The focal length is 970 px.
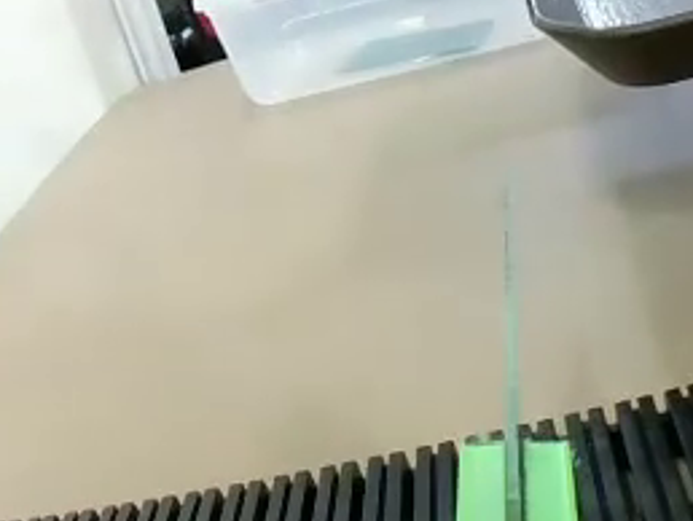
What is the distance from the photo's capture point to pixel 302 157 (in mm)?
650

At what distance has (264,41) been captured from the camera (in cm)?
75.4

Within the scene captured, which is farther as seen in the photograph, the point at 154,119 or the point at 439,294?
the point at 154,119

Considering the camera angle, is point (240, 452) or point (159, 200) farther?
point (159, 200)

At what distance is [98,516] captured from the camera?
31.8 centimetres

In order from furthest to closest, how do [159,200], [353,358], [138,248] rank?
1. [159,200]
2. [138,248]
3. [353,358]

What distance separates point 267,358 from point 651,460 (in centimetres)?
19.5

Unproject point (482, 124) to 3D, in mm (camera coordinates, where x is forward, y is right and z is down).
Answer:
(605, 85, -86)

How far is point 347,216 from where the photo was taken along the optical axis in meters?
0.54

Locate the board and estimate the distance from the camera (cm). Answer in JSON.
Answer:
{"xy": [511, 342], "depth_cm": 36.7}

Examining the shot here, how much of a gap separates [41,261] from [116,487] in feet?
0.98

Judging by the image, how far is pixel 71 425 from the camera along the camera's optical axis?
418mm

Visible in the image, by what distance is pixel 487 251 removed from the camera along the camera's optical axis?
0.44 metres

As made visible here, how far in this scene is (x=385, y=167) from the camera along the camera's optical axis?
0.59m

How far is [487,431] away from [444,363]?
0.05 m

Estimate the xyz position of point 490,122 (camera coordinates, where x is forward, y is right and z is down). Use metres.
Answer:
(0.608, 0.091, -0.088)

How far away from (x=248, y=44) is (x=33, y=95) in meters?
1.36

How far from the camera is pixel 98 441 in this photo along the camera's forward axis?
15.67 inches
